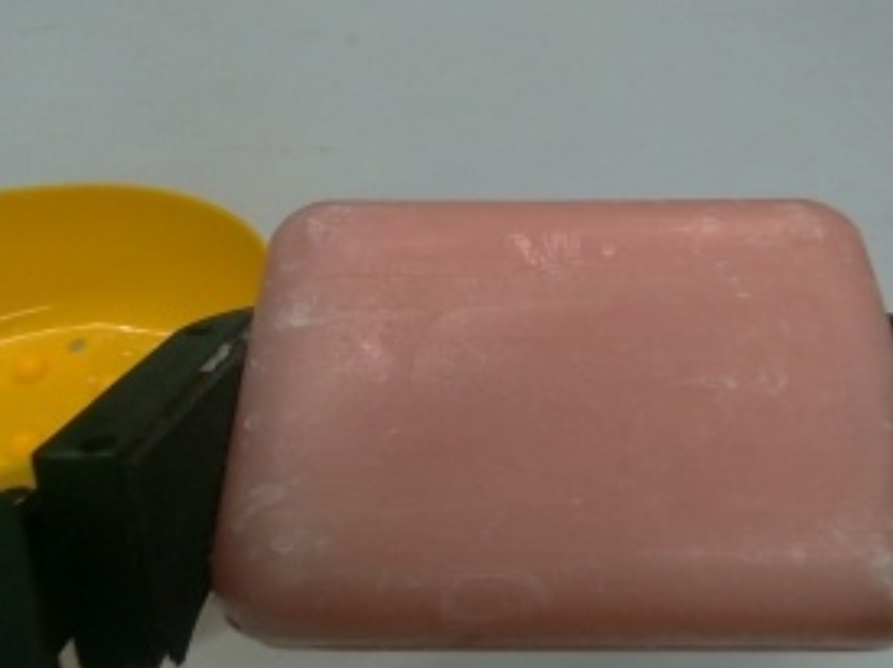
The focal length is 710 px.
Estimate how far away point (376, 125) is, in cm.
26.9
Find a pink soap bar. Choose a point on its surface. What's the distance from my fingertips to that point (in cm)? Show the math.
Where the fingertips would meet: pixel (549, 353), depth ≈ 11.4 cm
Pink soap bar: pixel (578, 451), depth ≈ 6.5 cm
Ahead = object depth − fingertip depth = 6.5 − 11.4 = -4.9 cm
Right of the fingertips ≈ -0.1 cm
Down from the fingertips ≈ 0.6 cm
Total distance = √(ahead² + right² + down²) = √((-4.9)² + (-0.1)² + 0.6²) = 4.9 cm
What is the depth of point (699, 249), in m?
0.07
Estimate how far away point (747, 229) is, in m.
0.08
